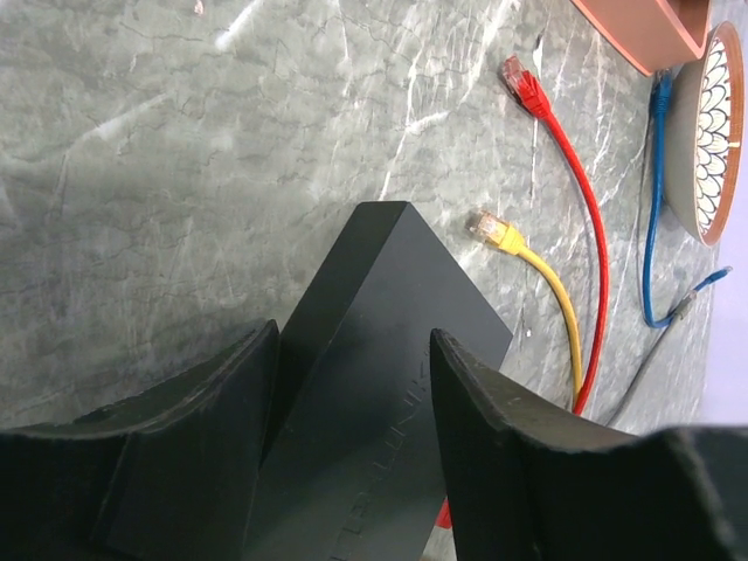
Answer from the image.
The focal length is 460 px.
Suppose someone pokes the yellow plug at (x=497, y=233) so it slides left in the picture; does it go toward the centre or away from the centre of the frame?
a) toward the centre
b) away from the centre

a

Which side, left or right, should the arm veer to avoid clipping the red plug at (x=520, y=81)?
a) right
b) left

b

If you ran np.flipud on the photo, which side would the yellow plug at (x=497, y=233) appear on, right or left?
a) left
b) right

b

